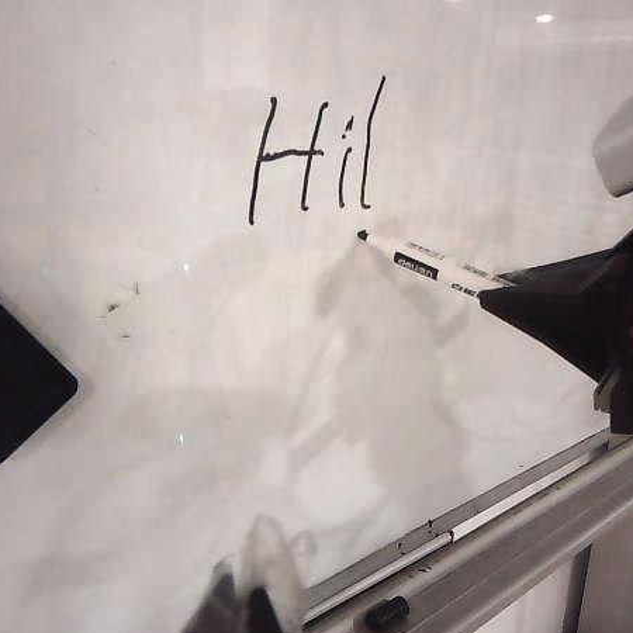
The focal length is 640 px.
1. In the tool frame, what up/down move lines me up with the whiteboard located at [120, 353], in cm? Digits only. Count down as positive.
+7.3
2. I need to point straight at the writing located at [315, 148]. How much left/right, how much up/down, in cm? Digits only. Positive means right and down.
[+1.6, -0.2]
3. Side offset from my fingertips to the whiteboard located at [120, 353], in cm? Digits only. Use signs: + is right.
-7.7
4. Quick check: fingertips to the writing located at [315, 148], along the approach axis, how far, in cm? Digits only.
28.7
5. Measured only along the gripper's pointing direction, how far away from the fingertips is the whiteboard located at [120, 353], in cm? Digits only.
19.5
